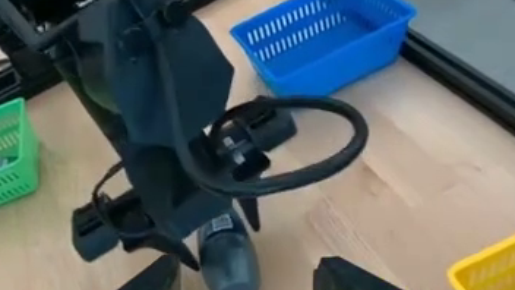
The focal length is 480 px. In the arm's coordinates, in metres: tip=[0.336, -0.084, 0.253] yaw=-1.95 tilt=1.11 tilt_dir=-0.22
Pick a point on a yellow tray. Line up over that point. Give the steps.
Yellow tray: pixel (511, 281)
Where the gripper would land: below the picture
Offset right in the picture ≈ 0.132 m
Offset up in the picture ≈ 0.109 m
Picture right, in the arm's axes = (cos(yaw), sin(yaw)) = (cos(-1.95), sin(-1.95)) = (-0.370, -0.929)
Picture up, in the arm's axes = (-sin(yaw), cos(yaw)) = (0.929, -0.370)
Move = offset right * picture right + offset up * picture up = 0.132 * (-0.370, -0.929) + 0.109 * (0.929, -0.370) = (0.052, -0.163) m
Goal = tip + move = (0.336, -0.084) + (0.052, -0.163) = (0.388, -0.247) m
Length of the move = sqrt(0.052^2 + (-0.163)^2) = 0.171 m
Already lined up (within 0.02 m)? 0.171 >= 0.02, so no
